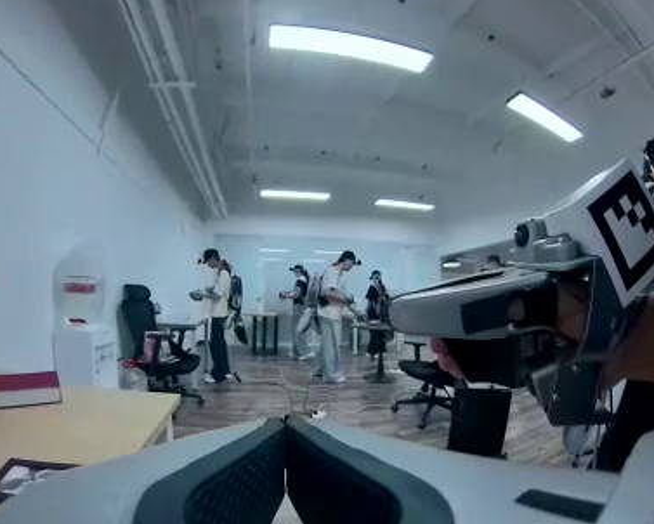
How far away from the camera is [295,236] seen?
5.188 m

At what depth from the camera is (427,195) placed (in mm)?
6167

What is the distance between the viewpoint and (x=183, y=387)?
2.243m

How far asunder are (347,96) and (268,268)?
3.236 meters

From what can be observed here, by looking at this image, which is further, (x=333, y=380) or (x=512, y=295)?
(x=333, y=380)

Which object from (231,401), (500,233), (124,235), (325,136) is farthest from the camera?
(500,233)

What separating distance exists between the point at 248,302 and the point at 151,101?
3.650 meters

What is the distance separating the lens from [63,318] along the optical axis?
1061 millimetres

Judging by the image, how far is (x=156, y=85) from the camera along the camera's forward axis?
5.547 ft

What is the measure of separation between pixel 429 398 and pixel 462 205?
481.0cm

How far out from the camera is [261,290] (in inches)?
192.29

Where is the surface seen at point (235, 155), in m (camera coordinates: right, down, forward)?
(-1.656, -2.042, 4.576)

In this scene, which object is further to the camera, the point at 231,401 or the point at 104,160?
the point at 231,401

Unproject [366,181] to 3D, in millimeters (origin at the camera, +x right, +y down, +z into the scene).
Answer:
(866, -1711, 5582)

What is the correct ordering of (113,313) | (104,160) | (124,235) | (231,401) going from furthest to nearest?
(231,401) > (124,235) > (113,313) > (104,160)

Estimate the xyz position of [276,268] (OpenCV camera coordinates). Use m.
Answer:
(-0.966, 0.111, 5.016)

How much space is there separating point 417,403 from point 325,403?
0.937 meters

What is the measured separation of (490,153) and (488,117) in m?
1.204

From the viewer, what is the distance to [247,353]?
14.536 feet

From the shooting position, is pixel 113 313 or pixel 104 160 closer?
pixel 104 160

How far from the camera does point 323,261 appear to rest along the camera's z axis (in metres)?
5.262

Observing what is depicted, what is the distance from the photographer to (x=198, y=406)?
2064 millimetres

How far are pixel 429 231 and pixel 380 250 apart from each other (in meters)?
1.315
